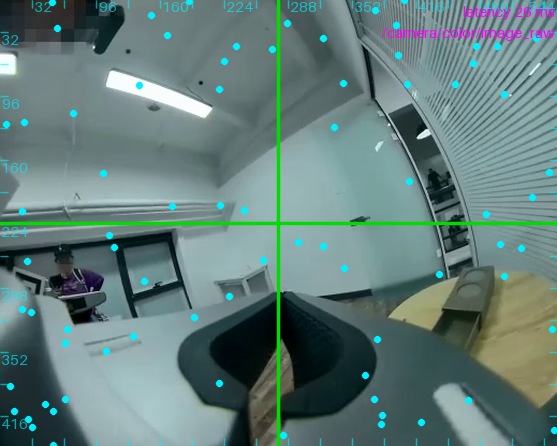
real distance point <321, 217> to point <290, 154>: 1.01 m
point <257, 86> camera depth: 2.08 m
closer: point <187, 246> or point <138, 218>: point <138, 218>
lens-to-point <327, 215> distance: 2.00 m
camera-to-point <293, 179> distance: 2.22 m
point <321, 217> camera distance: 2.04 m
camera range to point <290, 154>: 2.21 m
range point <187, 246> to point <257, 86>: 2.83 m
